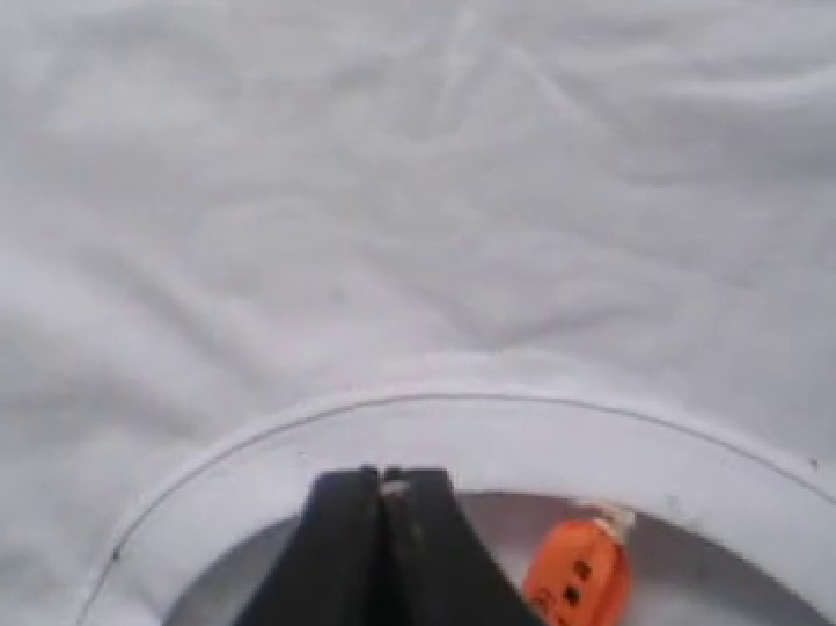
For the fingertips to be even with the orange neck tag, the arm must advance 2.5in.
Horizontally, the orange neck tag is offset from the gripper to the right.
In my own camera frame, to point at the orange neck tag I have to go down.
